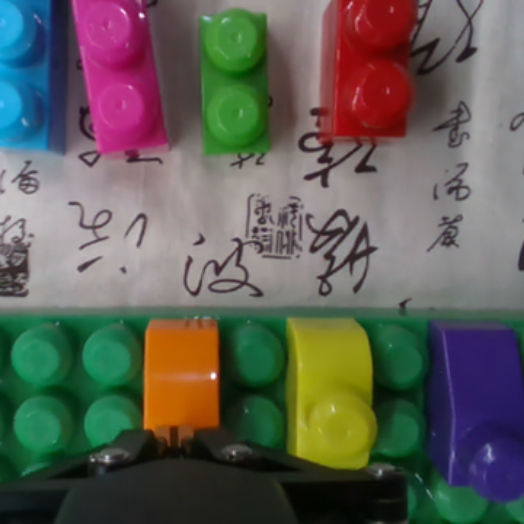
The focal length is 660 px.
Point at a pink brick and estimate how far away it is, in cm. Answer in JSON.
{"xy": [112, 22], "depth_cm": 26.2}
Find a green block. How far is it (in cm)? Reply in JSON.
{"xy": [235, 77], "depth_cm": 29.2}
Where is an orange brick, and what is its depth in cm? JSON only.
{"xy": [179, 361], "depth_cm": 28.0}
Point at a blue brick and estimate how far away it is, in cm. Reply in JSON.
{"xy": [18, 26], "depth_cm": 26.2}
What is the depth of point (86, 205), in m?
0.322
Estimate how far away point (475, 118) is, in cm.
31.8
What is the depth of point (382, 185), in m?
0.321
